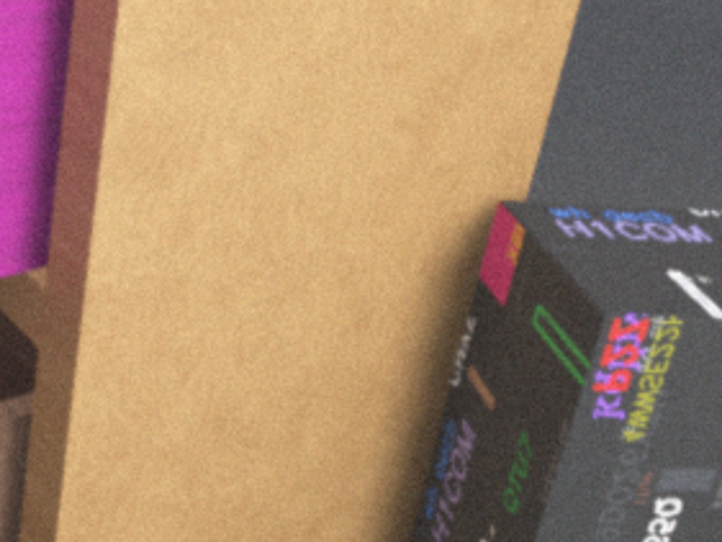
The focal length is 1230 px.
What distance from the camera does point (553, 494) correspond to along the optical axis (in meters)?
0.357

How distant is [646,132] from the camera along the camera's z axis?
1062 millimetres

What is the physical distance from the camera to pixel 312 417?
37.7 cm

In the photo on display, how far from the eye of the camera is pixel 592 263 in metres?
0.357

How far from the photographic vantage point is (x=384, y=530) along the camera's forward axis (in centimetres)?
43.5

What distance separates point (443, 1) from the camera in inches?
12.97

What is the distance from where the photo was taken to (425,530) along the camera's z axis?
432 millimetres
